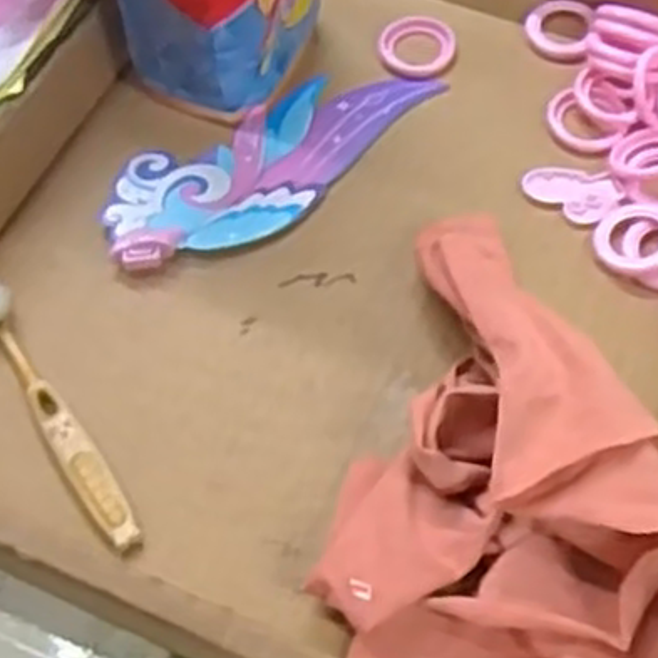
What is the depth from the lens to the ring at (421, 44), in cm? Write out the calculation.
Opposite edges: (376, 47), (457, 47)
Physical size across the line of sight ≈ 4.0 cm
Size in the image = 457 - 376 = 81 px
Focal length ≈ 1150 px
Distance = focal length · physical size / size in the image = 1150 · 4.0 / 81 = 56.8 cm
